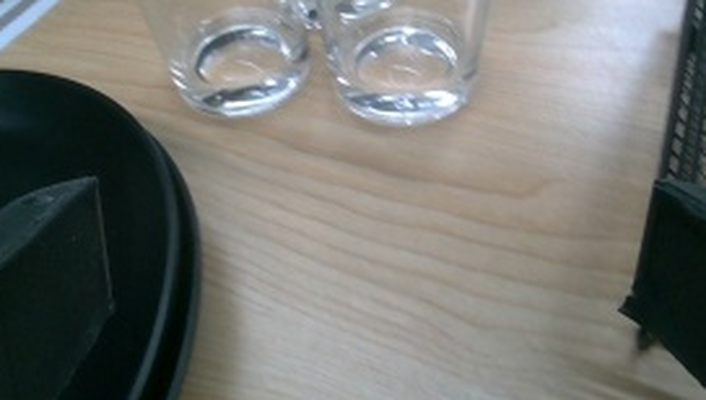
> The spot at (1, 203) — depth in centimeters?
21
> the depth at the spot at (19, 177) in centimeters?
21
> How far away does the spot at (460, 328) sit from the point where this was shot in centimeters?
18
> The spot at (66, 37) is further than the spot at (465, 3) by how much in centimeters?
10
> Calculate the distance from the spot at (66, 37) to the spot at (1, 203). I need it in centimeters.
13
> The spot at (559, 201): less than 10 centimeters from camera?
no
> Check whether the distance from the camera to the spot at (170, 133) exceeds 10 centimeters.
yes
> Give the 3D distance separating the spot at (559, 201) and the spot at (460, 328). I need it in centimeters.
6
